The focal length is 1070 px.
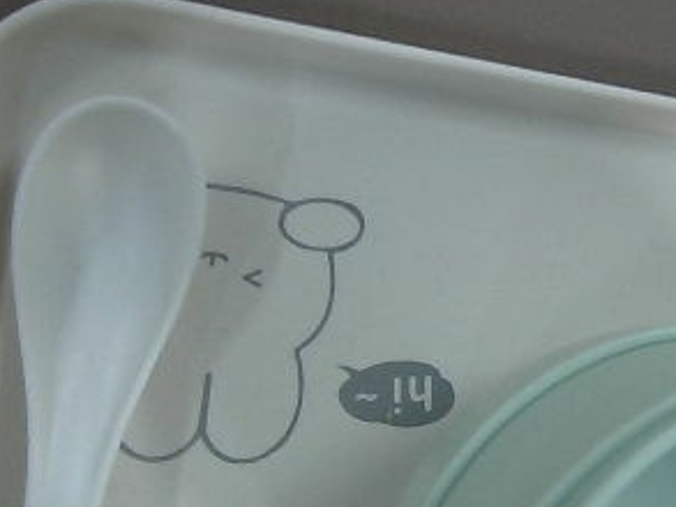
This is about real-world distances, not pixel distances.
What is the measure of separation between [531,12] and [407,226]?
59 millimetres

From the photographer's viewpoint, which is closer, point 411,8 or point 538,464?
point 538,464

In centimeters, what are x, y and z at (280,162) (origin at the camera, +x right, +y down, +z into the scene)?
(-1.2, -2.0, 24.0)

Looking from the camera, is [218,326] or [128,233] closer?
[128,233]

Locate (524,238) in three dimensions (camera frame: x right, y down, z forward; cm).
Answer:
(4.5, -0.4, 25.5)

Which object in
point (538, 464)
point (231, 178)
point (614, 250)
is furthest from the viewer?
point (614, 250)

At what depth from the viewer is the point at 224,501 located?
246 mm

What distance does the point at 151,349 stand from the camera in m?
0.226

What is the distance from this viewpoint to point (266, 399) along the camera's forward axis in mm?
246

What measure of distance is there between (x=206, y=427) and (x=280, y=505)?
2.6cm

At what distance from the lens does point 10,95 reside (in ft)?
0.722

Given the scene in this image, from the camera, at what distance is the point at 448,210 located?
0.250 m

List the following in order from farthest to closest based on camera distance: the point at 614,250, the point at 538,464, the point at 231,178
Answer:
the point at 614,250 → the point at 231,178 → the point at 538,464

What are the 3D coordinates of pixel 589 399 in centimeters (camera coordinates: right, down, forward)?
(5.5, 3.2, 23.0)

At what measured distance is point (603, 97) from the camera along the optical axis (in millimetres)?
252

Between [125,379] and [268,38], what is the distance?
77mm

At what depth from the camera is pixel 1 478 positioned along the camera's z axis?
0.766 ft

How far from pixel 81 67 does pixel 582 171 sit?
11.5 cm

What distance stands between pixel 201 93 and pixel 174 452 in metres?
0.079

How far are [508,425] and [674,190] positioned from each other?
0.244 ft

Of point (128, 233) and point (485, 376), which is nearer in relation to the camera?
point (128, 233)

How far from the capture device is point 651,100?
25.4 centimetres

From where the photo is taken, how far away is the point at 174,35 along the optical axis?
0.230m
